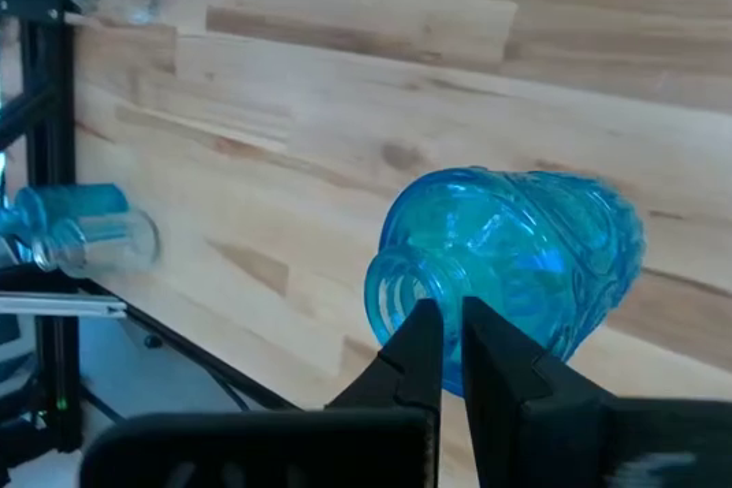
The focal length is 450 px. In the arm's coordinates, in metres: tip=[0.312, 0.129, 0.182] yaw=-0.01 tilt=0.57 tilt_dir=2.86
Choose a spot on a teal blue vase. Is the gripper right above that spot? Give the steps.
Teal blue vase: pixel (517, 275)
Spot straight below the gripper: (480, 296)
Error right in the image: about 0.008 m
Error up in the image: about 0.005 m
Image right, in the arm's axes = (cos(yaw), sin(yaw)) = (cos(-0.01), sin(-0.01)) = (1.000, -0.010)
Image up, in the arm's axes = (-sin(yaw), cos(yaw)) = (0.010, 1.000)
Move = error right * image right + error up * image up = 0.008 * (1.000, -0.010) + 0.005 * (0.010, 1.000) = (0.008, 0.005) m
Target = tip + move = (0.312, 0.129) + (0.008, 0.005) = (0.320, 0.134) m
Length of the move = sqrt(0.008^2 + 0.005^2) = 0.009 m
Lined up (within 0.02 m)? 0.009 < 0.02, so yes
